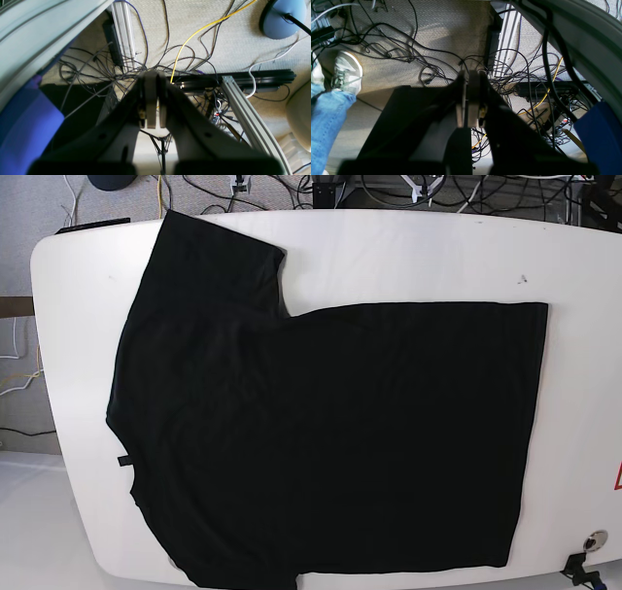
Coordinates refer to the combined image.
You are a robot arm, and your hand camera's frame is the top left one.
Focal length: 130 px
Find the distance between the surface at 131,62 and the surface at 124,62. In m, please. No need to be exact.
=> 0.03 meters
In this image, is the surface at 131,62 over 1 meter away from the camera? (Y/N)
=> N
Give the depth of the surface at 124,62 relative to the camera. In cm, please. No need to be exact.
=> 63 centimeters
